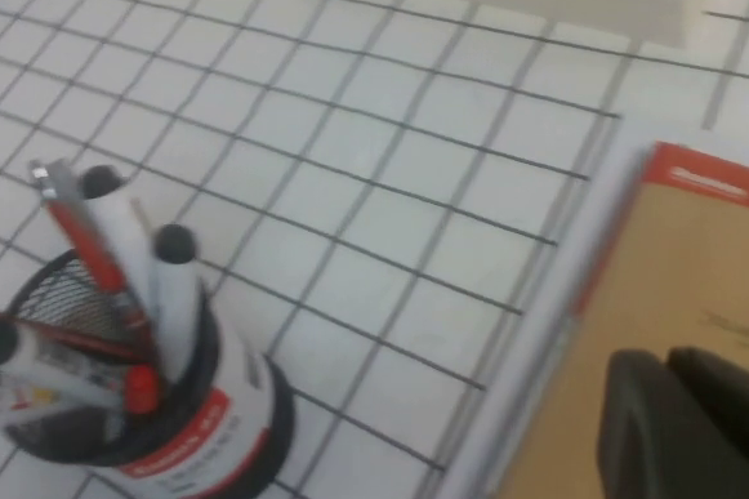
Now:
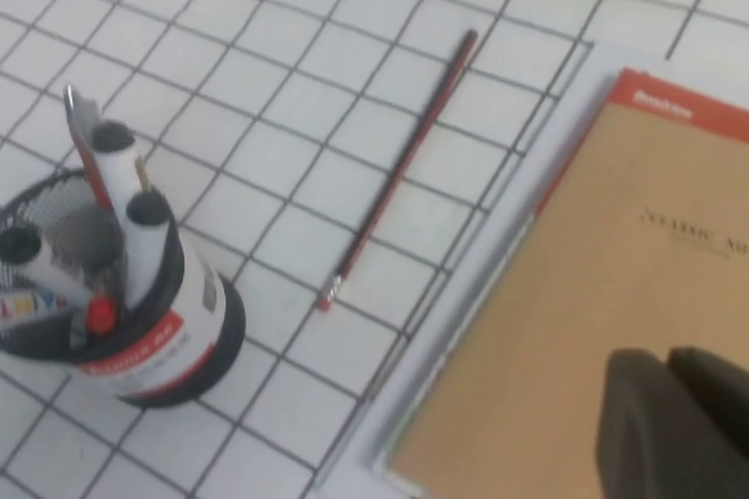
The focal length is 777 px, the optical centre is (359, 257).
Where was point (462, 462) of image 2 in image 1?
out of view
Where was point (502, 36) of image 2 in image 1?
[518, 113]
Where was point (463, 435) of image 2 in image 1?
out of view
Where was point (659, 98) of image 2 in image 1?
[699, 173]
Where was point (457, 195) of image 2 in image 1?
[485, 295]
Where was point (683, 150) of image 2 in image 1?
[733, 232]
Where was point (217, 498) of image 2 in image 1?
out of view
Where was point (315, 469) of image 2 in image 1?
out of view
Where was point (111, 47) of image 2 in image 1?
[111, 146]
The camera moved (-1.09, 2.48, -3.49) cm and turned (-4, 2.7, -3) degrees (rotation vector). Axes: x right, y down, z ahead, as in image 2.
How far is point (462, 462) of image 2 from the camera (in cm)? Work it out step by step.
In image 1: out of view, so can't triangulate
Depth ≈ 32.7 cm
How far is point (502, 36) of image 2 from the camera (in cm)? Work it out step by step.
In image 1: (518, 113)
Lens distortion: small
With the camera's turn undone = (518, 113) rotated by (4, -2.7, 3) degrees = (491, 65)
Disparity in y = 65 − 36 = 29 px
Pixels from centre = 65 − 257 = -192 px
Depth = (focal length × move down − pixels from centre × move ahead) / disparity = (777 × 2.48 − (-192) × (-3.49)) / 29 = (1926.96 − 670.08) / 29 = 1256.88 / 29 = 43.3 cm
